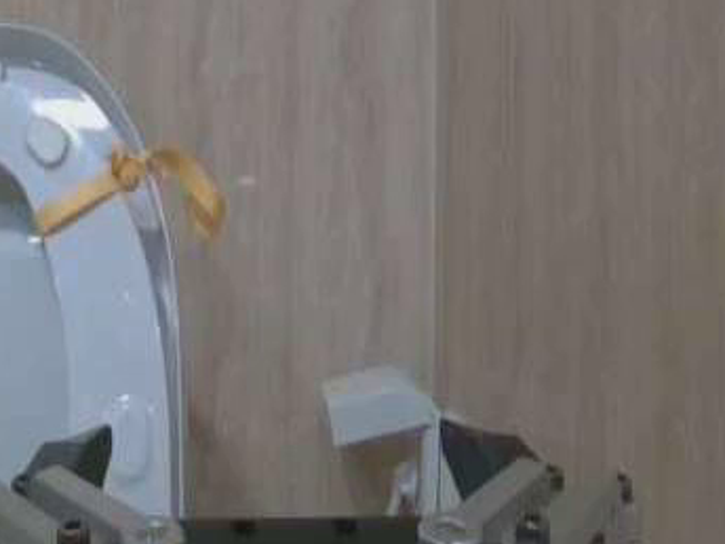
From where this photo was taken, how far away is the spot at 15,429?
Around 55.1 cm.
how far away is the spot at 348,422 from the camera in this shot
Around 74.7 cm.
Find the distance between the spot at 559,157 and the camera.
Around 56.8 cm.
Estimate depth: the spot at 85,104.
Around 57.2 cm.
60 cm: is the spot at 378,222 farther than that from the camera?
Yes.
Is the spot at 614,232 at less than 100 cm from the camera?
Yes.
